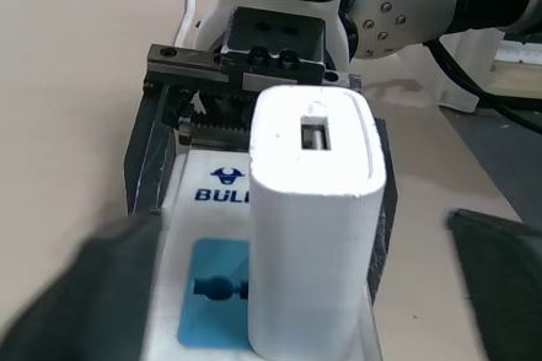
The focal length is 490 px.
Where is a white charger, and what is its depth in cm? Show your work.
Location: (316, 155)
Opposite edges: (251, 224), (377, 225)
Apparent size = √((377 − 251)² + (225 − 224)²) = 126 px
Physical size ≈ 2.3 cm
Distance from the camera = focal length × physical size ÷ apparent size = 490 × 2.3 ÷ 126 = 8.9 cm
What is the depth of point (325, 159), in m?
0.09
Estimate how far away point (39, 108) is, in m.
0.24
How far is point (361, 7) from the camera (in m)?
0.23
